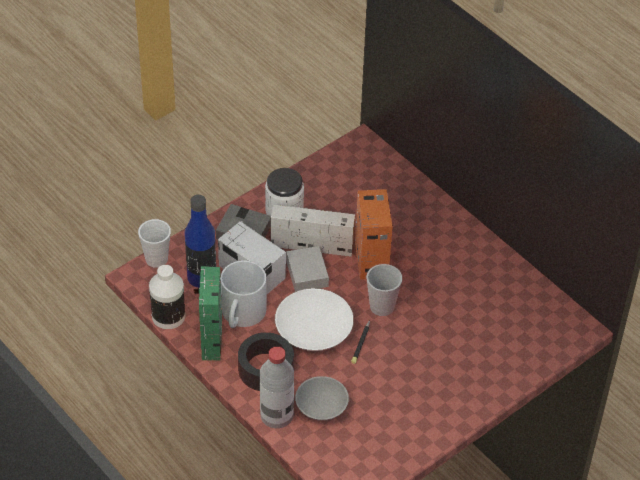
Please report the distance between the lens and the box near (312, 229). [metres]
3.45 m
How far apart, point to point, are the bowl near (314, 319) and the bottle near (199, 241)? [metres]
0.28 m
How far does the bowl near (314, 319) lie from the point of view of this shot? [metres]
3.38 m
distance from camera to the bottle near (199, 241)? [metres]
3.32 m
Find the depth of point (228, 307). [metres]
3.34 m
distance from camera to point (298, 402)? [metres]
3.22 m
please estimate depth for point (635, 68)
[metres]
4.97 m
